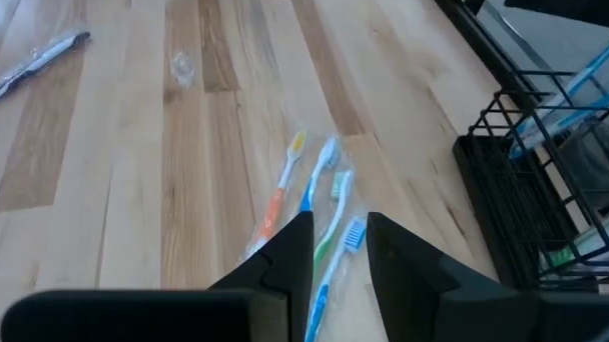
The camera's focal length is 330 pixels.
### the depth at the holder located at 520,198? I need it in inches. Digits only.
11.5

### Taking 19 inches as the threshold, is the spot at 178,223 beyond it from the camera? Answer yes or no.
no

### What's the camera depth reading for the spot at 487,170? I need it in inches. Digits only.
12.1

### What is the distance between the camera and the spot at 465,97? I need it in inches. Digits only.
15.1

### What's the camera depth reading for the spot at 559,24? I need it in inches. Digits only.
80.3

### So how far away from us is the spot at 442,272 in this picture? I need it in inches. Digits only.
2.5

